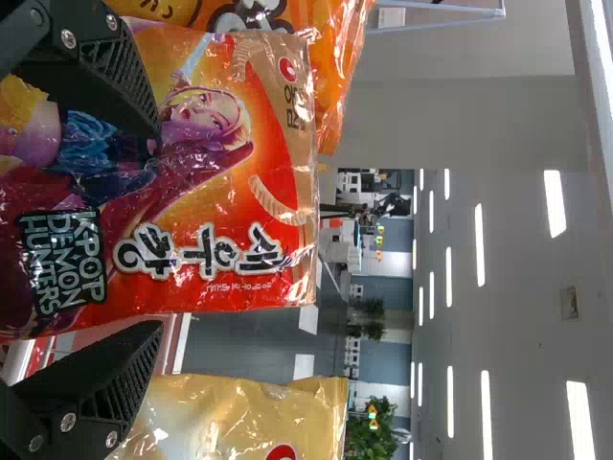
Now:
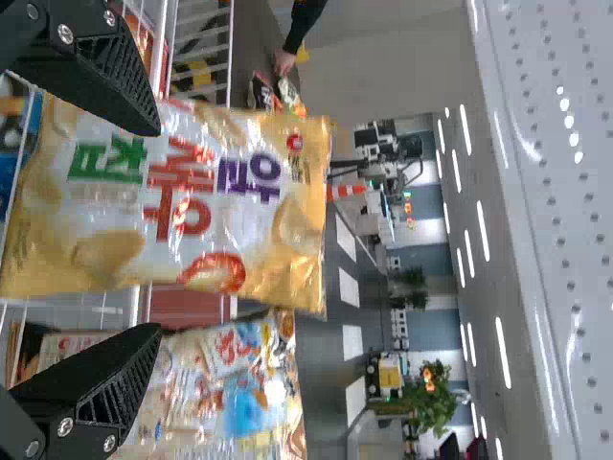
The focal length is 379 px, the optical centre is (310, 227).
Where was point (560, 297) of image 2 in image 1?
out of view
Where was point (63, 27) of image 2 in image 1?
on the gripper
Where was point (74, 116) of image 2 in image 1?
out of view
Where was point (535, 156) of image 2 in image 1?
out of view
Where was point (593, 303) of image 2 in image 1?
out of view
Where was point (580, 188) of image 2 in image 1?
out of view
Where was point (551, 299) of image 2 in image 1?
out of view
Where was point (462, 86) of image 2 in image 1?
[459, 148]
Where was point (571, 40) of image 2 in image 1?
out of view
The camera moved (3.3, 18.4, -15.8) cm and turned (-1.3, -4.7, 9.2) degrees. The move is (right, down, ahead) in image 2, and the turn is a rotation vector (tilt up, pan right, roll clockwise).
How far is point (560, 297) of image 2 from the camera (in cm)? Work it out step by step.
In image 1: out of view, so can't triangulate
Depth by eye ≈ 25.4 cm
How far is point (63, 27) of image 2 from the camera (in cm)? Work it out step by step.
In image 1: it moves with the camera, so can't triangulate
Depth by eye ≈ 9.4 cm
